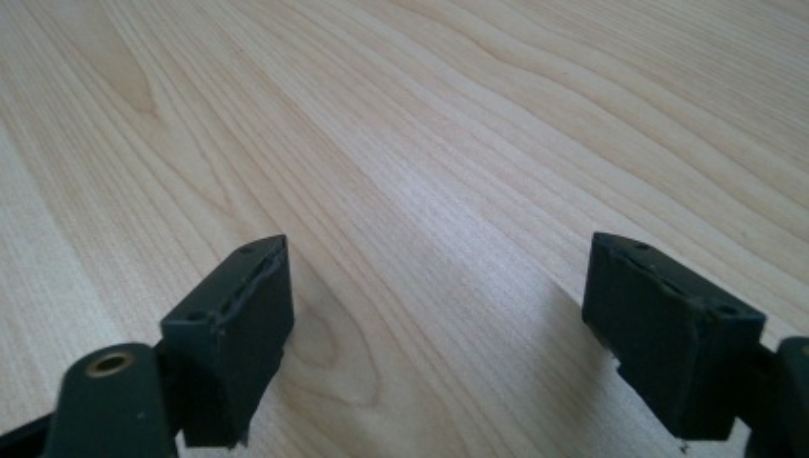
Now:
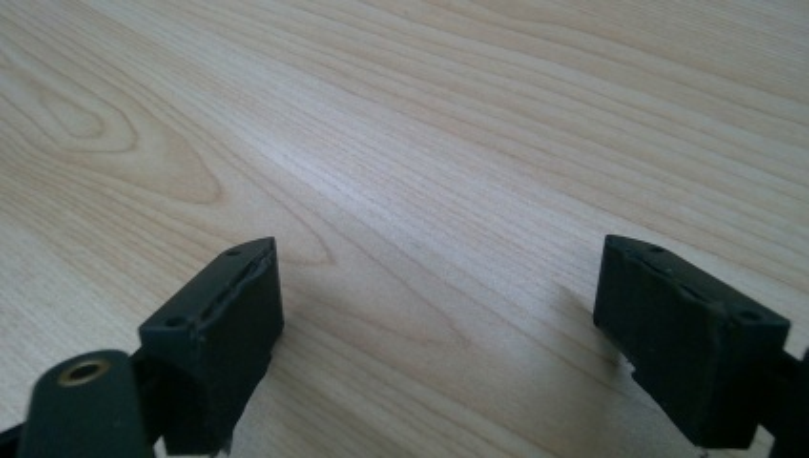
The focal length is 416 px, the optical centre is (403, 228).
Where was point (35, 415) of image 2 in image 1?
on the gripper
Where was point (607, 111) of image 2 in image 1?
out of view
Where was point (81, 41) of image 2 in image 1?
[312, 187]
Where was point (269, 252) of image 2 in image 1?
on the gripper
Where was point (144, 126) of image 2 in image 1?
[388, 364]
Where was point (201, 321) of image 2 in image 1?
on the gripper
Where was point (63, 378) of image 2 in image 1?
on the gripper
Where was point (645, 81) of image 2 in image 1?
out of view
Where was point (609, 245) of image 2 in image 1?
on the gripper
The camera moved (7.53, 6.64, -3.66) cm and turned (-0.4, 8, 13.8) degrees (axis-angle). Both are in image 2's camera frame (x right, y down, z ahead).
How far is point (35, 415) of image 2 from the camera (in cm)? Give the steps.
Same point in image 1: it moves with the camera, so can't triangulate
Depth ≈ 4.8 cm
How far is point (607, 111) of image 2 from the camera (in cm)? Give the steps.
Same point in image 1: out of view, so can't triangulate
Depth ≈ 13.9 cm
